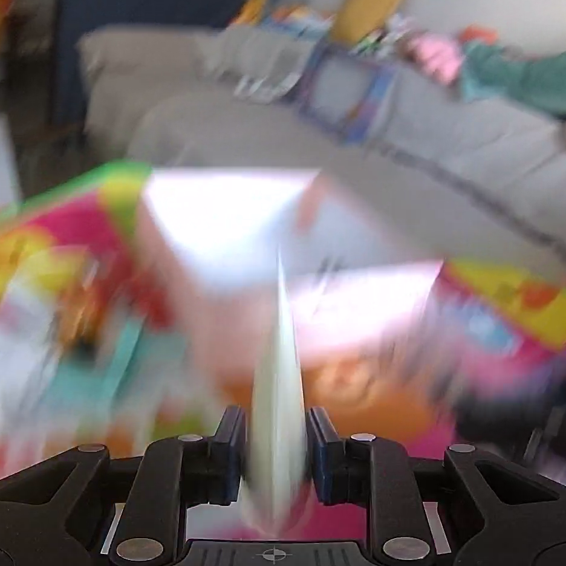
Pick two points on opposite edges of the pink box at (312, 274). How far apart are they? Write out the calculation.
True size ≈ 22.4 cm
Opposite edges: (158, 274), (437, 274)
Size in pixels = 437 - 158 = 279 px
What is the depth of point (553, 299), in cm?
53.9
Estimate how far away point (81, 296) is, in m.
0.314
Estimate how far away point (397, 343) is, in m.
0.376
